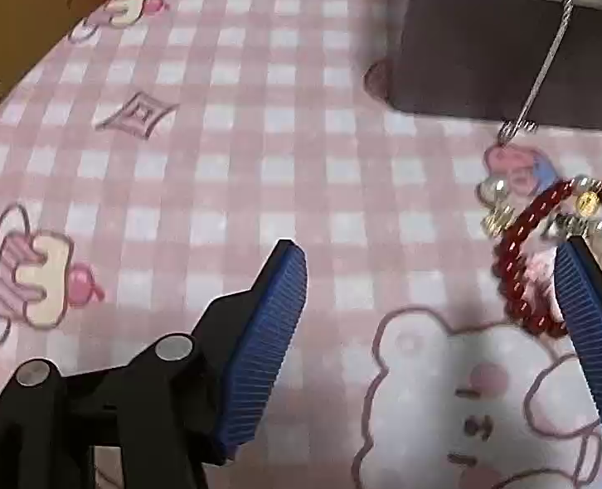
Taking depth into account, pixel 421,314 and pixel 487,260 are 32 mm apart.
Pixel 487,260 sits 170 mm from the camera.
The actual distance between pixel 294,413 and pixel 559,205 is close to 123 mm.
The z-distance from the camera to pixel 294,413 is 148 mm.
